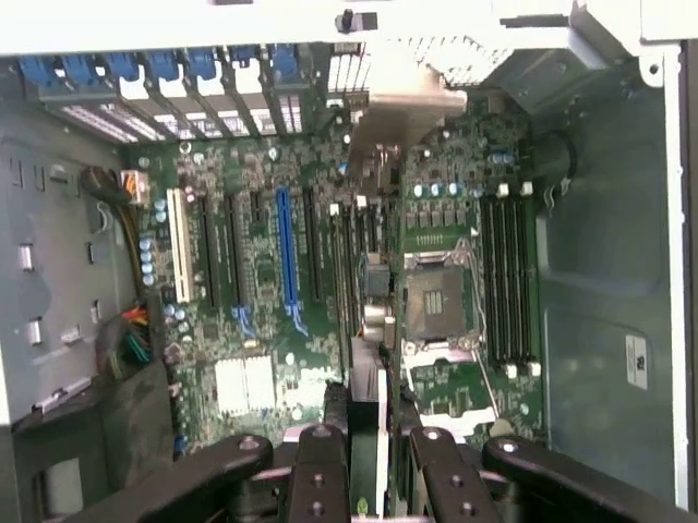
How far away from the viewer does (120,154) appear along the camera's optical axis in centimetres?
32.7

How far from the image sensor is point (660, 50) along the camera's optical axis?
20.6cm

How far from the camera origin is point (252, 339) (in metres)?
0.344

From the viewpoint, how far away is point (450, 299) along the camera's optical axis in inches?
13.93

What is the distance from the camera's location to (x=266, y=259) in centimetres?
34.2

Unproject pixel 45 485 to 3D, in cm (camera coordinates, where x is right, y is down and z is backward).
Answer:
(-14.9, 10.8, -20.9)

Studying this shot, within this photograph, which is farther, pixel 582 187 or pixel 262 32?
pixel 582 187

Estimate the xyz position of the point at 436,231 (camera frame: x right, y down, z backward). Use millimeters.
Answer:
(73, -29, -352)

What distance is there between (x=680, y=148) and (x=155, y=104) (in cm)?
28.0

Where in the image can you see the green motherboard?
(261, 349)

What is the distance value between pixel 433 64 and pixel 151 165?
0.730 feet

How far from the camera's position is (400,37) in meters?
0.196

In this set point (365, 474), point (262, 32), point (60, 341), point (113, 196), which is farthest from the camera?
point (113, 196)

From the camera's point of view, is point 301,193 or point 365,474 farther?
point 301,193

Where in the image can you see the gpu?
[366,349]

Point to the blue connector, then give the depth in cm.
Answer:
[285,250], 33.3 cm

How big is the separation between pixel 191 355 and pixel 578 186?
0.316 meters

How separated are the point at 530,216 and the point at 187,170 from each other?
0.280 metres

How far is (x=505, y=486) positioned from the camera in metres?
0.095

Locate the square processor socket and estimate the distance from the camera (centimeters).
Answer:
[436, 294], 35.4 centimeters

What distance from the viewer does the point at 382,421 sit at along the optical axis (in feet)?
0.422
